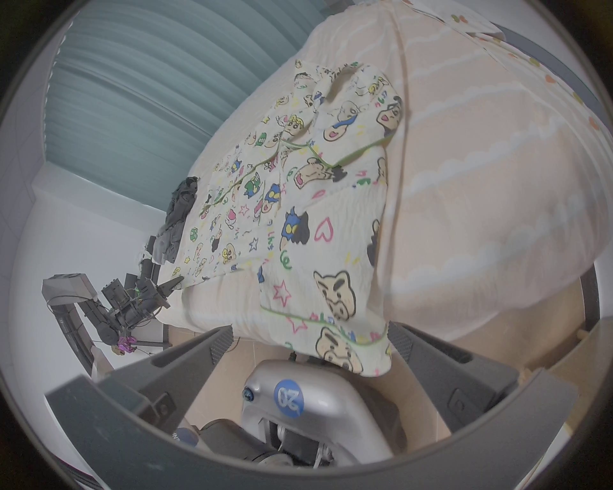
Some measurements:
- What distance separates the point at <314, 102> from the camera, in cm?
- Around 23.6 cm.
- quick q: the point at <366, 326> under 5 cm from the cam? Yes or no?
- No.
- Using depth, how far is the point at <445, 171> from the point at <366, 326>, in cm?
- About 14.6 cm apart.
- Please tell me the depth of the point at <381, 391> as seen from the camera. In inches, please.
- Around 14.9 in.
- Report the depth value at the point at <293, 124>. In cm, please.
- That's 25.1 cm.
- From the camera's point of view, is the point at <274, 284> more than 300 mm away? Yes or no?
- No.
